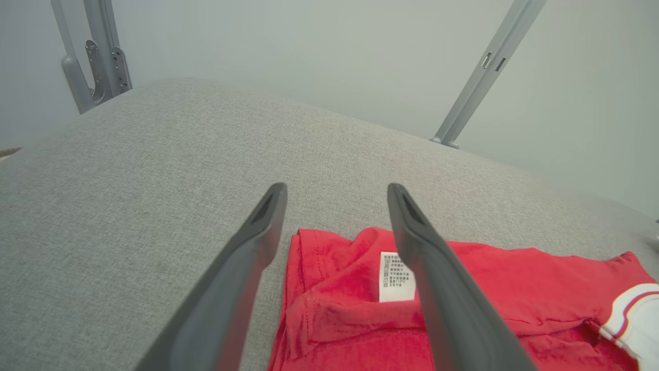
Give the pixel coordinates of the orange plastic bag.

Not in frame.

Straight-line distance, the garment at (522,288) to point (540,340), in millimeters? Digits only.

45

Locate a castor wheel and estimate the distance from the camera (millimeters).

No castor wheel in this image.

